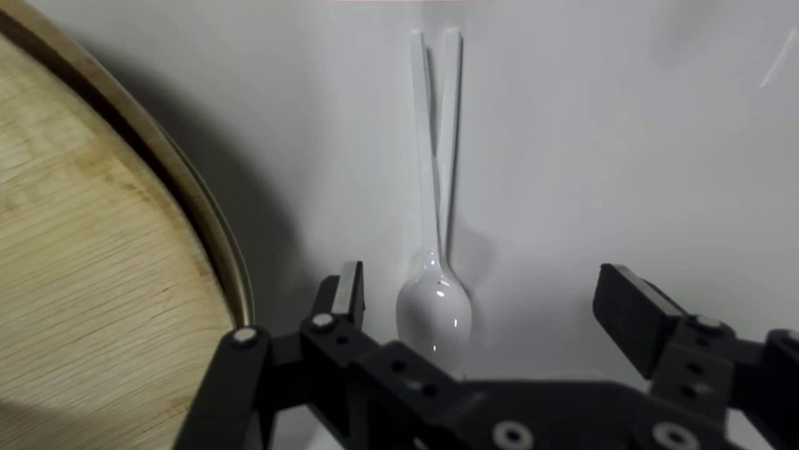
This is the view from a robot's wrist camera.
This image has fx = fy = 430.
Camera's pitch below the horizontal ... 65°
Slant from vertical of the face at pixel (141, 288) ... 83°
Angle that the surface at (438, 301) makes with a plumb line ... 87°
